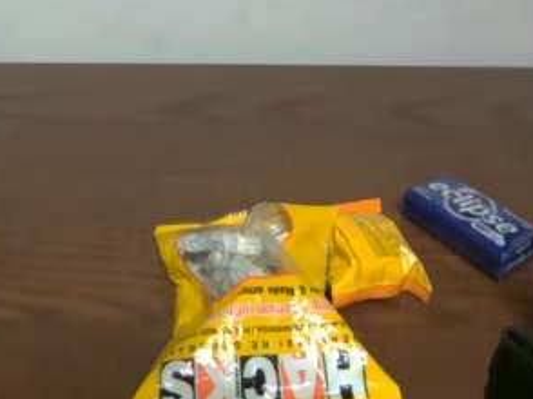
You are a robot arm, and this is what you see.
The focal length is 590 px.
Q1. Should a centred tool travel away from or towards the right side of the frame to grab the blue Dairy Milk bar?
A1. Towards

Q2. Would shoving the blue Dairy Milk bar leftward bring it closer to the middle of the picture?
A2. Yes

